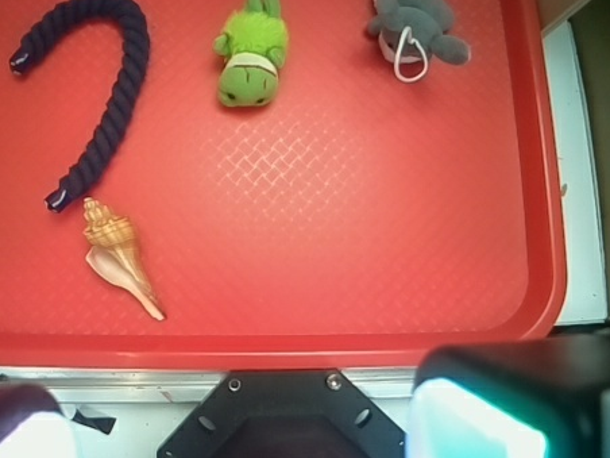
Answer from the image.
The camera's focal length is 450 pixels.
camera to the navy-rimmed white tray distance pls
Navy-rimmed white tray not found.
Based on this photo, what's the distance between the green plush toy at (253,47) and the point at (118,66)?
About 9.3 cm.
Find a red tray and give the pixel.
(378,253)
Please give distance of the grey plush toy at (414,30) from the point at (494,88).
About 8.8 cm.
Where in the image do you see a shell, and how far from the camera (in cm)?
(119,258), 24.9 cm
